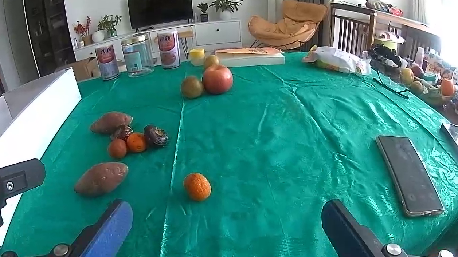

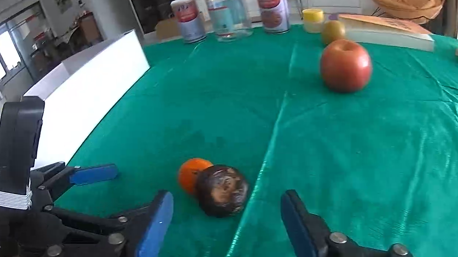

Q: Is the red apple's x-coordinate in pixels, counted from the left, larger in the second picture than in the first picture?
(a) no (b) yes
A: (b) yes
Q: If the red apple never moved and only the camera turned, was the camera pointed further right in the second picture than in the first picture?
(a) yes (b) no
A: (b) no
